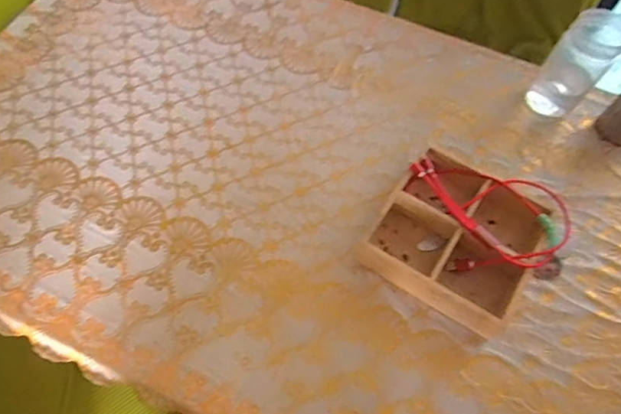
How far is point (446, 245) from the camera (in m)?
0.58
